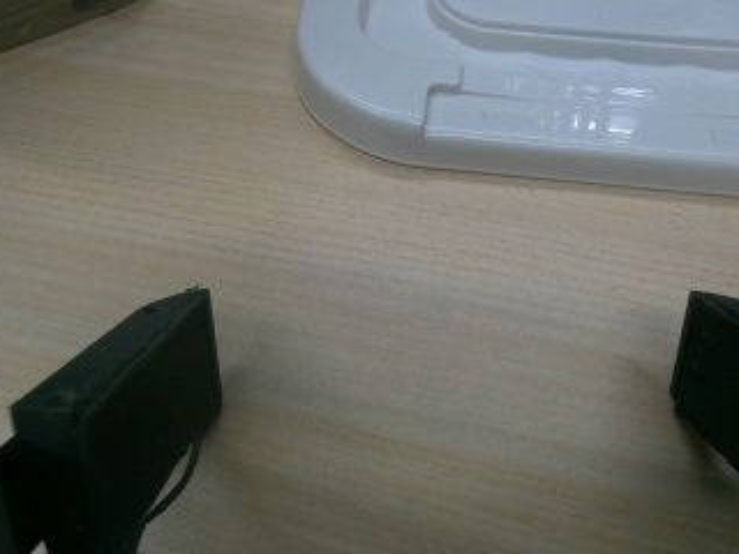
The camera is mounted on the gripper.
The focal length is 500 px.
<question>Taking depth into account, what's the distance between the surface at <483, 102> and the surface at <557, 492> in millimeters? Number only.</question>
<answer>87</answer>
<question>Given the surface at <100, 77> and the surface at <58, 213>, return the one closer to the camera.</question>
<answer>surface at <58, 213></answer>
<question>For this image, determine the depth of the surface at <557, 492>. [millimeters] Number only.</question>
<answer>88</answer>
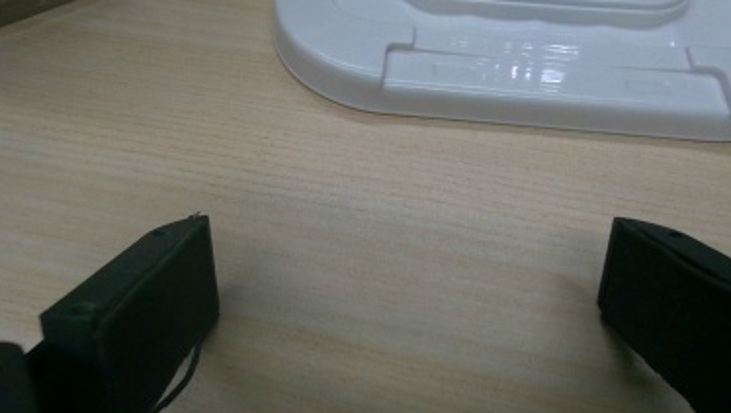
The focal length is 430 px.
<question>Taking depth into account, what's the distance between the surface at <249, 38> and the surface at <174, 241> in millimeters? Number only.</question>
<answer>96</answer>
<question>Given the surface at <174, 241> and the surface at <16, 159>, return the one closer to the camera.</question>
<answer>surface at <174, 241></answer>
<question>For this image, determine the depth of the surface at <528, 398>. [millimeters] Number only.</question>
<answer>88</answer>
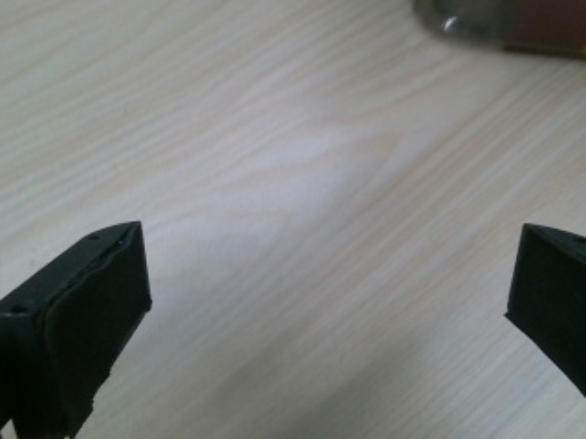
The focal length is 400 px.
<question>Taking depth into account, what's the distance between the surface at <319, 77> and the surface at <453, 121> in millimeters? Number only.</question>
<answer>62</answer>
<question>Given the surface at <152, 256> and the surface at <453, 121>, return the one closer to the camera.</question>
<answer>surface at <152, 256></answer>
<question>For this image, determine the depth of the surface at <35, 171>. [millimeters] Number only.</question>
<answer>161</answer>
